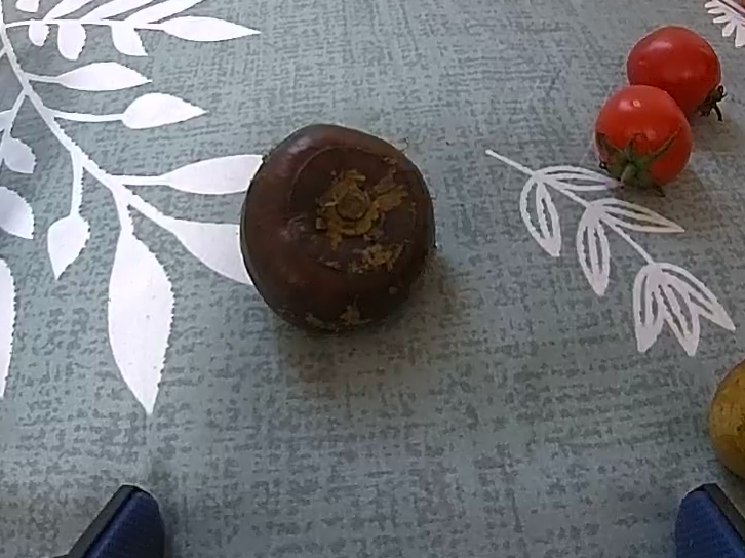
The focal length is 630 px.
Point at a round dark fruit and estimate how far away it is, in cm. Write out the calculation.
Pixel: (338, 207)
Endpoints: (289, 320), (380, 139)
Span in pixels = √((380 - 289)² + (320 - 139)²) = 203 px
Physical span ≈ 4.2 cm
Distance from the camera = focal length × physical span / span in pixels = 630 × 4.2 / 203 = 13.0 cm
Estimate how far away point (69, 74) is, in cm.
19.8
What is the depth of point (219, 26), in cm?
20.9
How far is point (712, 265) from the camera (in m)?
0.145
